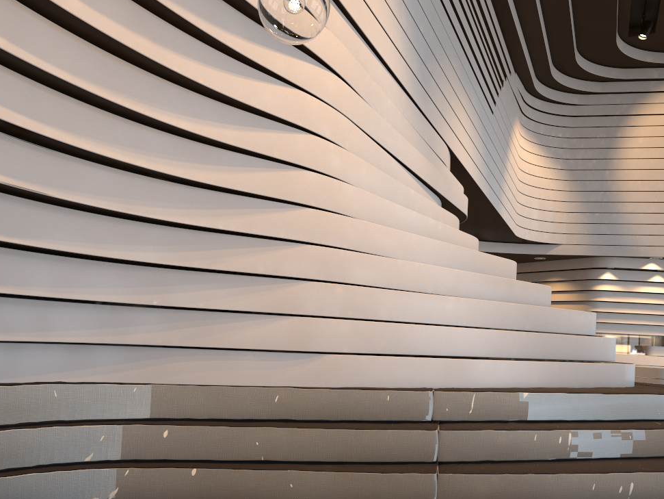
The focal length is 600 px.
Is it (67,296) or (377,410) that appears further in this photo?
(377,410)

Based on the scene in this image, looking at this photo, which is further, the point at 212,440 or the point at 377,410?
the point at 377,410

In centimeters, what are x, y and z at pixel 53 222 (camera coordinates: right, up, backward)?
(-106, 10, -232)

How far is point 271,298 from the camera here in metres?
2.91

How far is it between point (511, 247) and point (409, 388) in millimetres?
7650

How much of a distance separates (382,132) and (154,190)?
5.51ft

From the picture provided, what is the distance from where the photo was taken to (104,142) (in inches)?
91.7

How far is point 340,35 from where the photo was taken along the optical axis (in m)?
3.31

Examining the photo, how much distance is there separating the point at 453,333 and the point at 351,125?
51.2 inches

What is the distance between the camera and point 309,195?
9.91ft

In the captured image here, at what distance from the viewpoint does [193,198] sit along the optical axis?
2.69m

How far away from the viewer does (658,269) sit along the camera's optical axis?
33.3 ft

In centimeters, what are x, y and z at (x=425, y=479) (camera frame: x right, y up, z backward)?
(44, -108, -274)

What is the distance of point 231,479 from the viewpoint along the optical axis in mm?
2618

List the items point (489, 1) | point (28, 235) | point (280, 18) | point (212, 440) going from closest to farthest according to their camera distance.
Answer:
point (280, 18), point (28, 235), point (212, 440), point (489, 1)

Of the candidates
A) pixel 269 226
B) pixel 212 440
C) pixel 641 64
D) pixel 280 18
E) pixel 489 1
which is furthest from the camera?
pixel 641 64

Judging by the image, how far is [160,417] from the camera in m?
2.72

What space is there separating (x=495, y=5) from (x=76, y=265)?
22.0 feet

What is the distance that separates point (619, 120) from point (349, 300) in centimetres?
893

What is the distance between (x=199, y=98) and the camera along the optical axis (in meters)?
2.61

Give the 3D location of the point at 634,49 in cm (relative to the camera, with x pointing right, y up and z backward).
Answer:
(476, 312, -997)

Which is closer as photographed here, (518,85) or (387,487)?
(387,487)

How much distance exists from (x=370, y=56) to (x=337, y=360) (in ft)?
6.05
